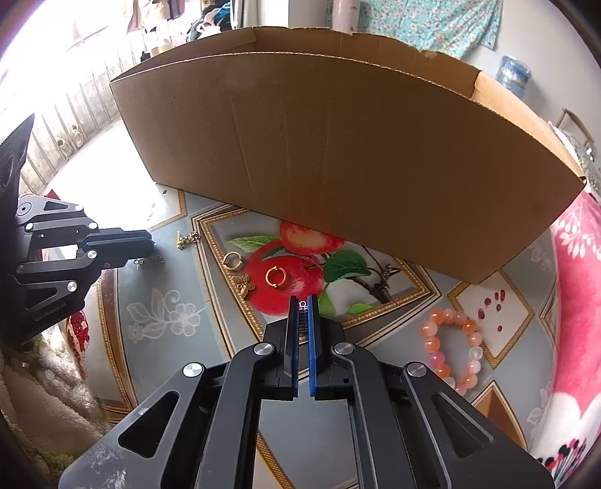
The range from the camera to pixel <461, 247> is 12 centimeters.
